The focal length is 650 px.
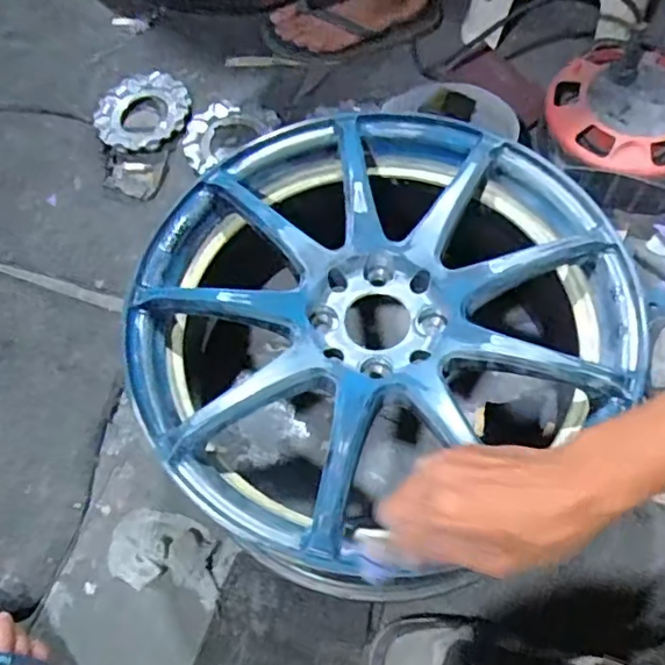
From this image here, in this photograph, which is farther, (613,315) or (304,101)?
(304,101)

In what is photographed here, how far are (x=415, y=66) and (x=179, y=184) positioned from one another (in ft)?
1.253

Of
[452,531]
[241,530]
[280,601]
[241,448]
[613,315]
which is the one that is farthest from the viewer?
[241,448]

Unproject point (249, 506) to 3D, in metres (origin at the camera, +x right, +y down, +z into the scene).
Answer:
(-0.063, 0.131, 0.491)

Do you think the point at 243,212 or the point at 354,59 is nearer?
the point at 243,212

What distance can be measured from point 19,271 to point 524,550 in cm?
68.9

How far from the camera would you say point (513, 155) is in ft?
2.033

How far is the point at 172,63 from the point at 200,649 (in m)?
0.760

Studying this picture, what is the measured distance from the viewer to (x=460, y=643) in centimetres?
57.2

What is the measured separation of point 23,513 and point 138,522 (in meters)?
0.127

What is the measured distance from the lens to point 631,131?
754 mm

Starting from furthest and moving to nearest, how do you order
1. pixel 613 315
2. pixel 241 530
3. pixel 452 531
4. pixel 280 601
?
pixel 280 601
pixel 613 315
pixel 241 530
pixel 452 531

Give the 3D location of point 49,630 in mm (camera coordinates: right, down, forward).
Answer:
(-276, 290, 633)

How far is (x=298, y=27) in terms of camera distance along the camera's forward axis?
90.3cm

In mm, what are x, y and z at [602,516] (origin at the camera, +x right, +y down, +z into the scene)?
(152, 104, 366)

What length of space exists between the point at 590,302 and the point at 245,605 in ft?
1.417

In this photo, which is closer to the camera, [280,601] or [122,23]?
[280,601]

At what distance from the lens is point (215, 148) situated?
0.862 m

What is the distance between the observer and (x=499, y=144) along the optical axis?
62.1cm

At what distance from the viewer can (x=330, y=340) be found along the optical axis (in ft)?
1.859

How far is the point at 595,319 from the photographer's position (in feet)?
1.879

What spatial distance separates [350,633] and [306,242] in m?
0.374

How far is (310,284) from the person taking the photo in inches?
22.86
